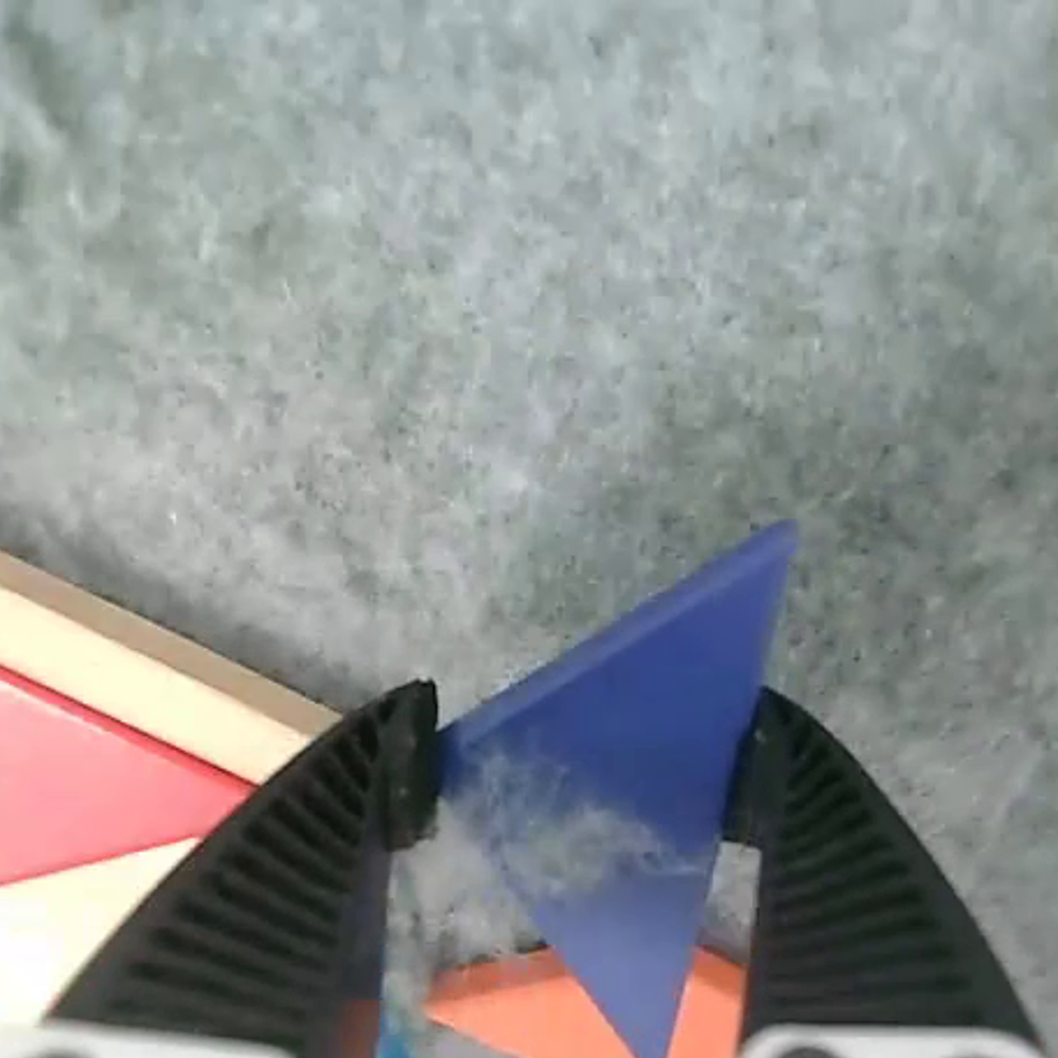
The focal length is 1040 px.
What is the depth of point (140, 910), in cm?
8.8
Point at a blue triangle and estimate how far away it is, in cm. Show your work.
Pixel: (644, 711)
Opposite edges: (446, 730), (725, 800)
Size in pixels = √((725 − 446)² + (800 − 730)²) = 288 px
Actual size ≈ 3.4 cm
Distance = focal length × actual size ÷ size in pixels = 1040 × 3.4 ÷ 288 = 12.3 cm
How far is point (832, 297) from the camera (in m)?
0.128
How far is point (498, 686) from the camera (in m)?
0.143
